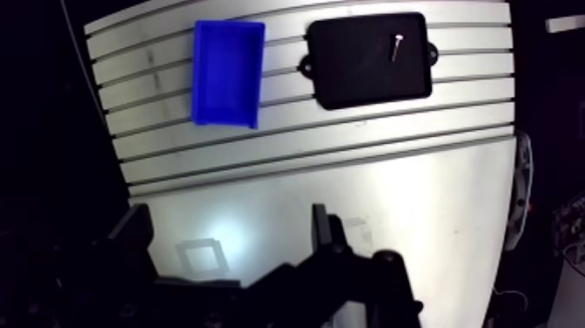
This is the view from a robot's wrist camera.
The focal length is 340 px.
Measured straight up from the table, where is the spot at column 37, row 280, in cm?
48.5 centimetres
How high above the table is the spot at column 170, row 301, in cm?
48.8 centimetres
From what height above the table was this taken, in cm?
56.0 centimetres
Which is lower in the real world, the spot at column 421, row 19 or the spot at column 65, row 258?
the spot at column 421, row 19
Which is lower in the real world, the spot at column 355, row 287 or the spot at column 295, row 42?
the spot at column 295, row 42
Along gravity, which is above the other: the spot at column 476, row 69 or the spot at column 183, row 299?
the spot at column 183, row 299
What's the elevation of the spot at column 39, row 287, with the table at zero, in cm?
48.8 centimetres
